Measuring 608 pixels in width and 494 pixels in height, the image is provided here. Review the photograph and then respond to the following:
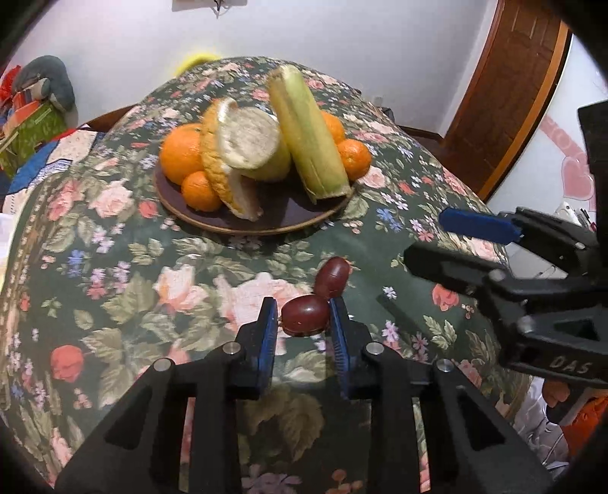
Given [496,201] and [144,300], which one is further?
[496,201]

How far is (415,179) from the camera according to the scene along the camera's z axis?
27.0 centimetres

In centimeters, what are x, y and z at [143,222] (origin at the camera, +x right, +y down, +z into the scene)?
(-12.7, -1.8, 15.1)

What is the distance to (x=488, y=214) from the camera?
4.45 inches

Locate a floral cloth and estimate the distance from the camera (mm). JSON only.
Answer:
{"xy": [113, 285], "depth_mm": 115}

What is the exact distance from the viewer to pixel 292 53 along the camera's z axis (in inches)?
41.70

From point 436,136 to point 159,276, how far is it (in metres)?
2.512

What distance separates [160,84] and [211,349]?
1509 millimetres

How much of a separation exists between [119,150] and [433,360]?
37.8 cm

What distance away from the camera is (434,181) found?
0.290 metres

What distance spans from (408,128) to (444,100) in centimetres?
49.4

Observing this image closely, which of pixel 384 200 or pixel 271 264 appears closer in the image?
pixel 271 264

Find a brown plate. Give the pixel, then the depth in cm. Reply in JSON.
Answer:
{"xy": [265, 224], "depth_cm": 16.5}

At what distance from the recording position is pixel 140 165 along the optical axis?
0.616ft

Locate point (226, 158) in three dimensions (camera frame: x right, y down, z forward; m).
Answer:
(-0.039, -0.043, 0.105)

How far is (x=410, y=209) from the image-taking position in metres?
0.214

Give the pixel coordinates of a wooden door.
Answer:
(512,95)

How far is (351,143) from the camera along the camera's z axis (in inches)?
7.31

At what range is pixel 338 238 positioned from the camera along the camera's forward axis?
0.175 metres

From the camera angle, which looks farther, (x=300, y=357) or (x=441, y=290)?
(x=441, y=290)
